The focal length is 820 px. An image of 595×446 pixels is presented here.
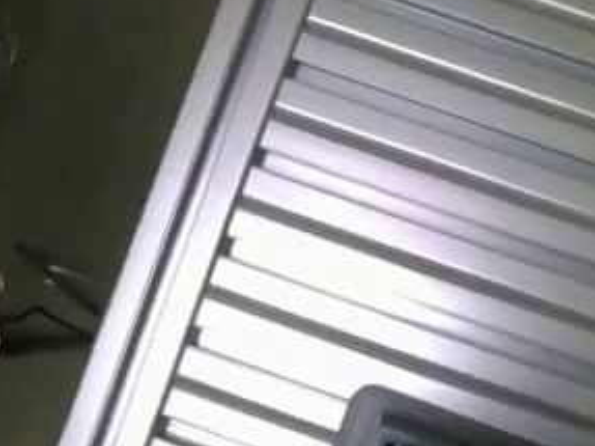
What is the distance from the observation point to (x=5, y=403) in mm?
1217

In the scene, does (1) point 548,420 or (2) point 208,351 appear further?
(2) point 208,351

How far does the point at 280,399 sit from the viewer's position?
0.337 meters

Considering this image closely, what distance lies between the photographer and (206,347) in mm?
348

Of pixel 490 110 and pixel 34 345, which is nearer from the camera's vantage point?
pixel 490 110

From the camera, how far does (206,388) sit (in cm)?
34.4

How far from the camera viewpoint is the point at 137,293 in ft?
1.158

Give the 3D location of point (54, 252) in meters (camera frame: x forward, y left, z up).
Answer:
(1.219, 0.342, -0.045)

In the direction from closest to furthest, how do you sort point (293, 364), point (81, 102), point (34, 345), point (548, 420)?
point (548, 420) → point (293, 364) → point (34, 345) → point (81, 102)

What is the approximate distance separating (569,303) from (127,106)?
3.266ft

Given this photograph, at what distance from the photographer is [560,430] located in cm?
31.6

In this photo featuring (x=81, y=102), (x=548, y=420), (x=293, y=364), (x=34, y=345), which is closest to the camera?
(x=548, y=420)

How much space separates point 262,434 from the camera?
33.6 cm

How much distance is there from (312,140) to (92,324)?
90.2cm

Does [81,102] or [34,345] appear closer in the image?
[34,345]

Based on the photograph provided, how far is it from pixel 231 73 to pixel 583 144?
15.2 cm

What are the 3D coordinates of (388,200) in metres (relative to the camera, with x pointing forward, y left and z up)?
(0.344, -0.039, 0.009)

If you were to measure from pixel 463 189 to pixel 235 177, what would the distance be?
3.78 inches

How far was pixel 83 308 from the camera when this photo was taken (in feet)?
3.927

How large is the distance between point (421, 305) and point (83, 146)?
3.212 feet

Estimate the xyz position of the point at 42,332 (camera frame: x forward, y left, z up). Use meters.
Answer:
(0.601, 0.179, -0.079)

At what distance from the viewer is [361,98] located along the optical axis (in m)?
0.355

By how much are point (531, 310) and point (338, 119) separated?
0.374 feet
